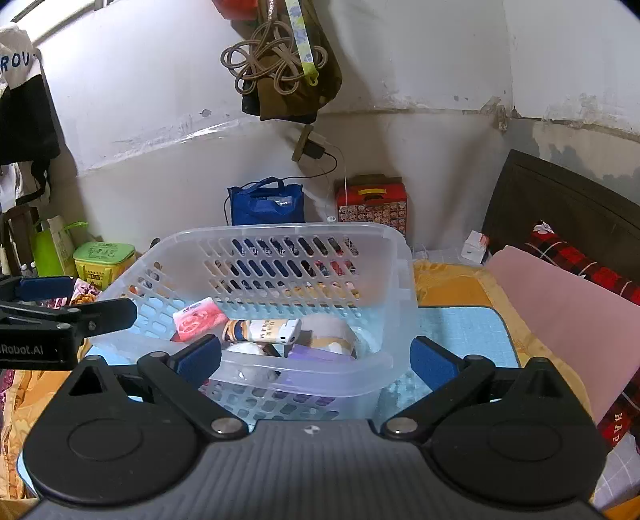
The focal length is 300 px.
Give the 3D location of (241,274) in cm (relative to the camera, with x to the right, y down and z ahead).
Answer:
(-9.1, 0.7, 34.9)

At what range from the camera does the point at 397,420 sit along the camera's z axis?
2.28 inches

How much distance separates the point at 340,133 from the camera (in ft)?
3.119

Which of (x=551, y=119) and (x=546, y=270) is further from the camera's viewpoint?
(x=551, y=119)

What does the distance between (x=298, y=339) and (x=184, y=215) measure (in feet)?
3.158

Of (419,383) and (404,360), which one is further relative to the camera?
(419,383)

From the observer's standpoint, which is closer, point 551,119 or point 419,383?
point 419,383

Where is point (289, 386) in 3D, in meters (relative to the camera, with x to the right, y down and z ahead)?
(-0.016, 0.066, 0.157)

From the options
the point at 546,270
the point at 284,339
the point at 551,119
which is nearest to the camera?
the point at 284,339

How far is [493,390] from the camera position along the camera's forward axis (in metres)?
0.077

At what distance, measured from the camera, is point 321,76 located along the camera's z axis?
64.4 cm

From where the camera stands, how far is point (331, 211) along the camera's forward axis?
1091mm

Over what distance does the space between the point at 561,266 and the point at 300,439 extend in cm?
87.1

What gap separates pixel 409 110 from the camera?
0.920m

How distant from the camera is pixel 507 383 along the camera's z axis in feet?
0.242

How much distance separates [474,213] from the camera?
1136 millimetres

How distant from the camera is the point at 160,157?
91.8 centimetres

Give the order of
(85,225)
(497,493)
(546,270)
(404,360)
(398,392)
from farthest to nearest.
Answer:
(85,225)
(546,270)
(398,392)
(404,360)
(497,493)

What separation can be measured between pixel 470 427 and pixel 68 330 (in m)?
0.154

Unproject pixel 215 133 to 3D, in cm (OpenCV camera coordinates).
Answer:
(-35.1, -46.4, 90.8)

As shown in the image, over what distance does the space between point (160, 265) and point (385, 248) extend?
0.258 m

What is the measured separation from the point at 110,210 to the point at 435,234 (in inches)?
53.21

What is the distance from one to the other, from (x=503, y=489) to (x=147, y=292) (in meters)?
0.347
